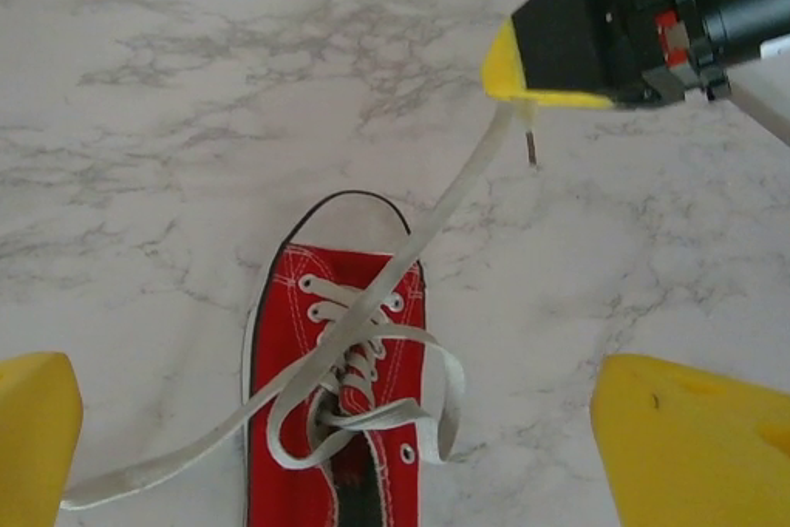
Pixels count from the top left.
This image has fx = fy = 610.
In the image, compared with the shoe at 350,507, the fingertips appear higher.
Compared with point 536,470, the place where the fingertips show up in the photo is higher.
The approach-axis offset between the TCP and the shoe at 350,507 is 7 centimeters.
